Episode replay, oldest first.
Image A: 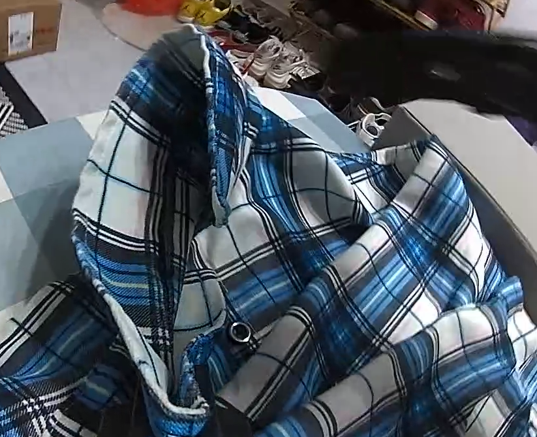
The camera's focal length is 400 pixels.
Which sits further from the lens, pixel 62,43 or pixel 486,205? pixel 62,43
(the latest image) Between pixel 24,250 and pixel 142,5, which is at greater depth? pixel 142,5
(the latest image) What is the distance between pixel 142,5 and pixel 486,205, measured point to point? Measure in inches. 55.7
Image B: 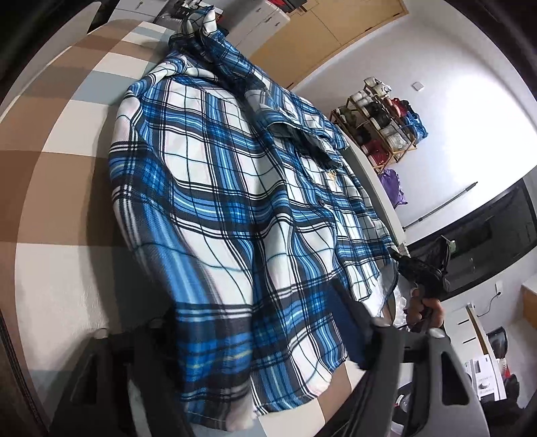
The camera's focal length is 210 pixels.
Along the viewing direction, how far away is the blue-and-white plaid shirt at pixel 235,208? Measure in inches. 6.5
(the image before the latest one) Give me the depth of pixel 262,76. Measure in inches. 47.7
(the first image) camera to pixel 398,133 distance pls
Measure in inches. 13.2
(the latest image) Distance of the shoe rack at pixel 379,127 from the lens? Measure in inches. 47.0
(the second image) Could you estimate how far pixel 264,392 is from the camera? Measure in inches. 4.2
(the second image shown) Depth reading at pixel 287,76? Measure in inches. 69.8
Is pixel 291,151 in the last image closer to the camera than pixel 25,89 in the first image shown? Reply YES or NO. YES
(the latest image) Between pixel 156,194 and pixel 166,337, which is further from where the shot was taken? pixel 156,194
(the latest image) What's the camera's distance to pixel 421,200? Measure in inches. 47.4
